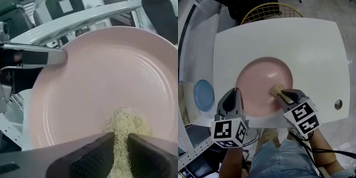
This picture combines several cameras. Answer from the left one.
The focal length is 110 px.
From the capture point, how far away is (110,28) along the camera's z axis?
16.0cm

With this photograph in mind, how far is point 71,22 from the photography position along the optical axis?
19.23 inches

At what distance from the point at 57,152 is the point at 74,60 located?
0.156 m

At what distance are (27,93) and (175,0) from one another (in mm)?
5437

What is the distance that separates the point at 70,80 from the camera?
0.654ft

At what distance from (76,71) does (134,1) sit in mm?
846

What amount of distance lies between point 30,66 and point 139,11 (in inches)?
75.76

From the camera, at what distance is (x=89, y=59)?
19.2 cm

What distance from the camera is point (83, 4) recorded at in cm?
61.8

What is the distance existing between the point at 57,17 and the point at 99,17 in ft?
0.851

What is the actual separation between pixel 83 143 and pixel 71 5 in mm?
760

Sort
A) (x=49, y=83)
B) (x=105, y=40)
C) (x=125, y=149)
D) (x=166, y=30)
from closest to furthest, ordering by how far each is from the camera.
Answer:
1. (x=125, y=149)
2. (x=105, y=40)
3. (x=49, y=83)
4. (x=166, y=30)

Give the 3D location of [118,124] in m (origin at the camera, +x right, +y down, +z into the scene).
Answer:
(0.030, 0.039, 0.114)

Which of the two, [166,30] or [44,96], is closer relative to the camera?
[44,96]

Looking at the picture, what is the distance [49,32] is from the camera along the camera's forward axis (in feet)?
1.491

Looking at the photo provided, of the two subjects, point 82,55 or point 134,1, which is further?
point 134,1

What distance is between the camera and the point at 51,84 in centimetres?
20.6

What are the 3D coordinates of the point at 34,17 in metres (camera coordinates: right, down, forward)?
(-0.367, -0.431, 0.619)

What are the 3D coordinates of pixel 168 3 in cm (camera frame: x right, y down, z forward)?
(70.9, -84.7, 69.3)

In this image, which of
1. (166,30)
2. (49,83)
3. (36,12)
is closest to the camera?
(49,83)

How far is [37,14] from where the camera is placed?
0.567 meters

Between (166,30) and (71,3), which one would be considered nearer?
(71,3)

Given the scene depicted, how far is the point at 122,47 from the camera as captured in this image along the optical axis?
167 millimetres
